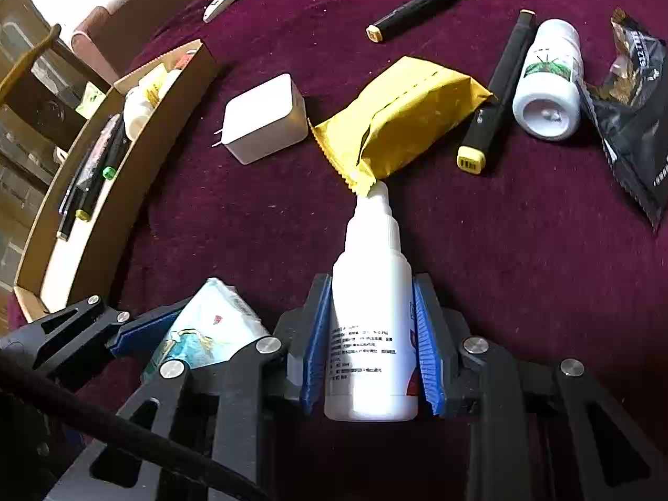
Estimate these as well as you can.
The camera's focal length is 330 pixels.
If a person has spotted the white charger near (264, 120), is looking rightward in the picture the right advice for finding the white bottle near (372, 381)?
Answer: yes
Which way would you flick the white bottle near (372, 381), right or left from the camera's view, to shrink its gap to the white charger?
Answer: left
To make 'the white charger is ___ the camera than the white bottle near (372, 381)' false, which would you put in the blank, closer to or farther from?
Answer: closer to
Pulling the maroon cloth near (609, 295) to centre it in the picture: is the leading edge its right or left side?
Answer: left
